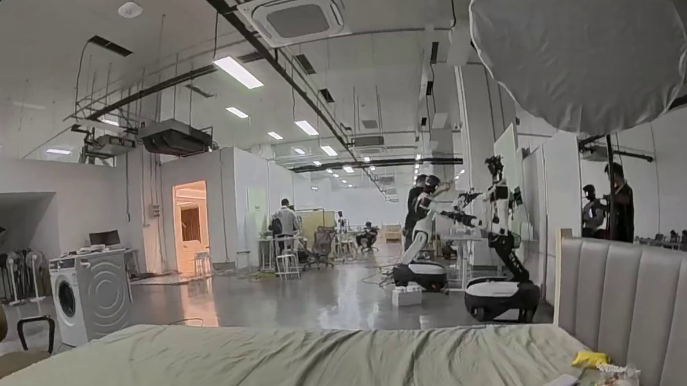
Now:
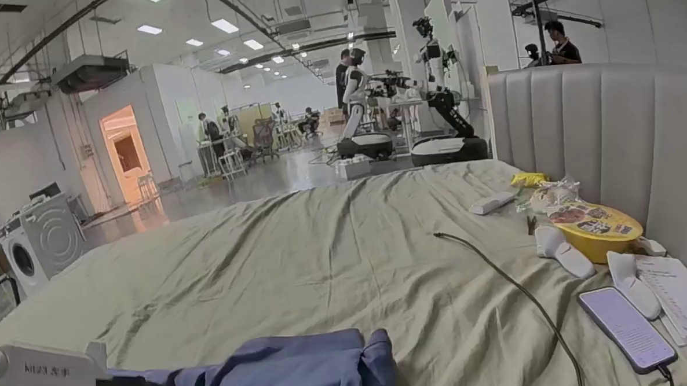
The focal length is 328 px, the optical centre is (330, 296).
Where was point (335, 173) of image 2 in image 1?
[386, 297]
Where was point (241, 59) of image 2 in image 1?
[314, 162]
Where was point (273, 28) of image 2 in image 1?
[349, 138]
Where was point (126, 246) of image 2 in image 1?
[175, 339]
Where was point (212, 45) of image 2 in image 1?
[291, 142]
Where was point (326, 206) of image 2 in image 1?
[389, 361]
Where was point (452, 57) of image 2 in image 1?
[518, 199]
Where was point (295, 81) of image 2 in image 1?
[359, 192]
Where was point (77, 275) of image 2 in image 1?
[119, 353]
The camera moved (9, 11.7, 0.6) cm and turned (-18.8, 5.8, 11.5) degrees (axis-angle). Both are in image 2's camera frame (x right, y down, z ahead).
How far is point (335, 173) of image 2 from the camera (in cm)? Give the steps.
In image 1: (386, 297)
Lens distortion: small
With the camera's turn undone = (386, 297) rotated by (18.8, -5.8, -11.5) degrees = (342, 178)
Shift in x = 342 - 335 = 7 px, too small to triangulate
Depth by eye ≈ 395.3 cm
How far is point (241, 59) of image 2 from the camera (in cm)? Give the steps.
In image 1: (314, 162)
Lens distortion: too large to triangulate
Depth by eye ≈ 610.2 cm
